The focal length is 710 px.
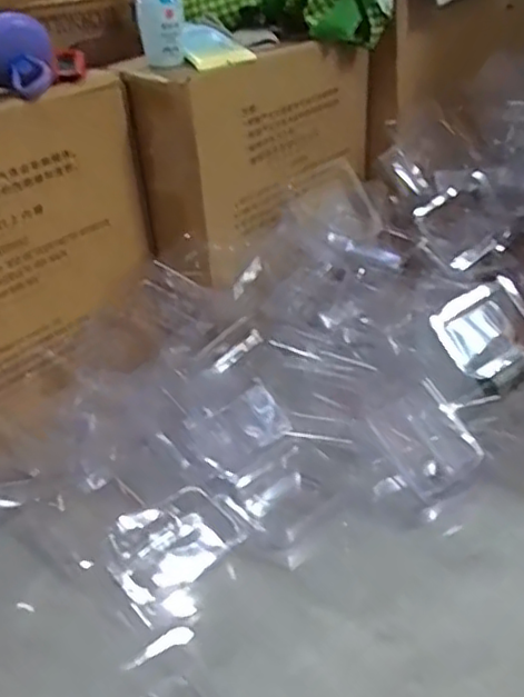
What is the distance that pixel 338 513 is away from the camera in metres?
0.511

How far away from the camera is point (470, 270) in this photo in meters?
0.680

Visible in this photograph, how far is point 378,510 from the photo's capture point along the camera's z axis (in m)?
0.513

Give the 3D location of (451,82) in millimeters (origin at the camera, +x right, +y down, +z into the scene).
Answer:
(225, -316, 833)

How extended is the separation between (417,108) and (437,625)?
1.875 feet

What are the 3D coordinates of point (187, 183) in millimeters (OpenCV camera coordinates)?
(-65, -145, 618)

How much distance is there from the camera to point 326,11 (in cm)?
67.5

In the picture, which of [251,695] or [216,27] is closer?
[251,695]

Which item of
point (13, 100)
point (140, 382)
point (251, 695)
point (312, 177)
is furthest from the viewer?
point (312, 177)

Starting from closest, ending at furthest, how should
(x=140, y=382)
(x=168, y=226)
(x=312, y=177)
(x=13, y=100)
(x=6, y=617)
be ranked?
(x=6, y=617), (x=13, y=100), (x=140, y=382), (x=168, y=226), (x=312, y=177)

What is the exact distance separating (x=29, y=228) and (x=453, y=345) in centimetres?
38.1

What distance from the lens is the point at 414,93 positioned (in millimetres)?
783

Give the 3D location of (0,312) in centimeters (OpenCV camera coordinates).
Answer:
(-21.4, -2.9, 57.8)

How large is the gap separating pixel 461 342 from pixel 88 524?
356mm

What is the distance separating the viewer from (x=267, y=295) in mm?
622

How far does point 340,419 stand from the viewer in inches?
22.19

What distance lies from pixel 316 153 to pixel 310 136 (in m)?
0.022

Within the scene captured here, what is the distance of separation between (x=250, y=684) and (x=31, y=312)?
35.1cm

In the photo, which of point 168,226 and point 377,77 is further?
point 377,77

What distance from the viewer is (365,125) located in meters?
0.801

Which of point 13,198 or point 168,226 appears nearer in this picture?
point 13,198

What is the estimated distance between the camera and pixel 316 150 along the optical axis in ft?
2.424

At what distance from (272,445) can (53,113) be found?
0.315m
